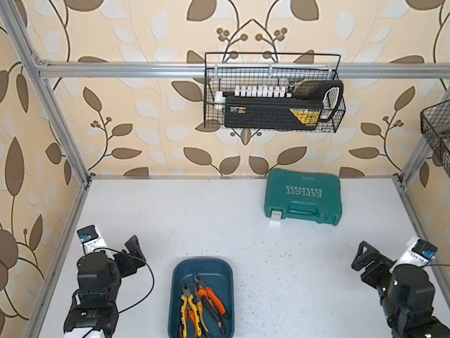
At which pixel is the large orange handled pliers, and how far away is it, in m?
(210, 298), 0.915 m
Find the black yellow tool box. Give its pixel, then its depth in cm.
(302, 110), 85.3 cm
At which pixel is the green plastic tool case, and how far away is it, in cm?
(289, 194), 112.2 cm
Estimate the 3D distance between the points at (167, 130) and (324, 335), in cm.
77.6
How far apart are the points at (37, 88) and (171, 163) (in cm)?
46.3
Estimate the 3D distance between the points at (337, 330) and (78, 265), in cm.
65.8
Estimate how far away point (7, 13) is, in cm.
81.7
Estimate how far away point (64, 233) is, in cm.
113.7
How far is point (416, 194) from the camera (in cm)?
123.3
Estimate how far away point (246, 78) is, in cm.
94.4
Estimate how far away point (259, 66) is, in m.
0.925
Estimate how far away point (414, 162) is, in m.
1.193
